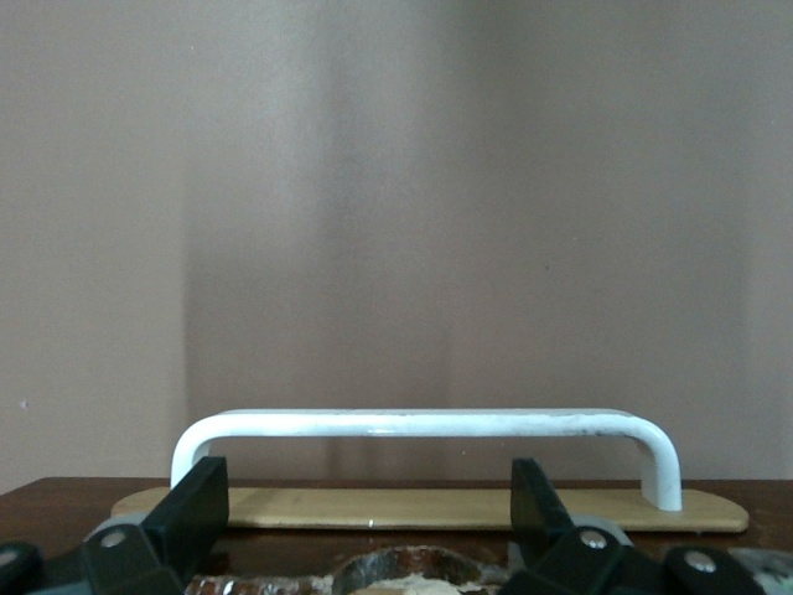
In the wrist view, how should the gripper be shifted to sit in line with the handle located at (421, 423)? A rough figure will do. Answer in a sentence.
In its own frame, the gripper should go toward the handle located at (421, 423) by 2 centimetres to the right and 2 centimetres up.
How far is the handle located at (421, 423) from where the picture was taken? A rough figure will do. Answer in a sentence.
The camera's distance to the handle located at (421, 423) comes out to 16 centimetres.
